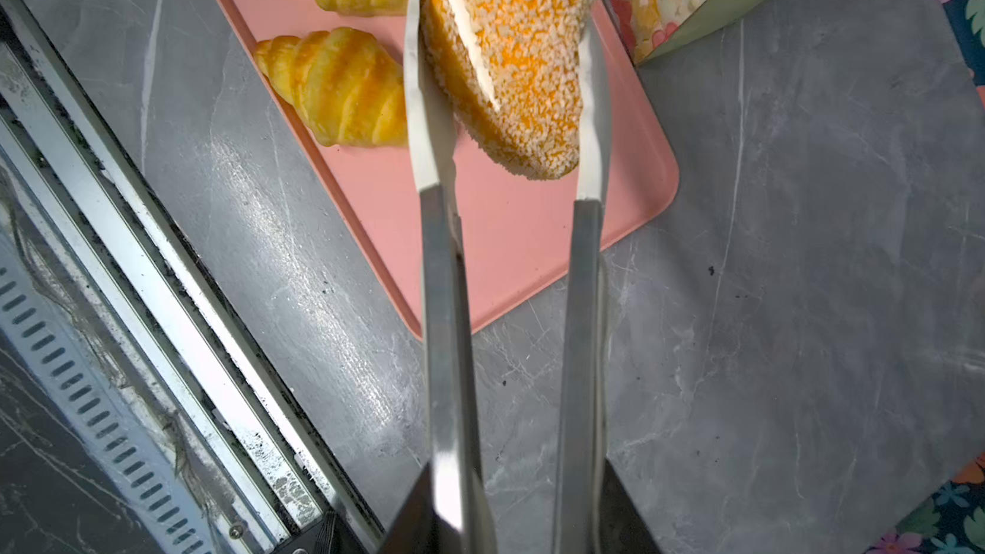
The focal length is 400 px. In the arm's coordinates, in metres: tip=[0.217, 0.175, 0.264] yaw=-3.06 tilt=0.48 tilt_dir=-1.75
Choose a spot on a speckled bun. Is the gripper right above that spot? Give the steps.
Speckled bun: pixel (509, 41)
Spot straight below the gripper: (469, 308)
Offset right in the image ≈ 0.002 m
Offset up in the image ≈ 0.103 m
Image right, in the arm's axes = (cos(yaw), sin(yaw)) = (cos(-3.06), sin(-3.06)) = (-0.997, -0.082)
Image up, in the arm's axes = (-sin(yaw), cos(yaw)) = (0.082, -0.997)
Move = offset right * image right + offset up * image up = 0.002 * (-0.997, -0.082) + 0.103 * (0.082, -0.997) = (0.006, -0.103) m
Goal = tip + move = (0.217, 0.175) + (0.006, -0.103) = (0.223, 0.072) m
Distance to move = sqrt(0.006^2 + (-0.103)^2) = 0.103 m
Lined up (within 0.02 m)? 0.103 >= 0.02, so no
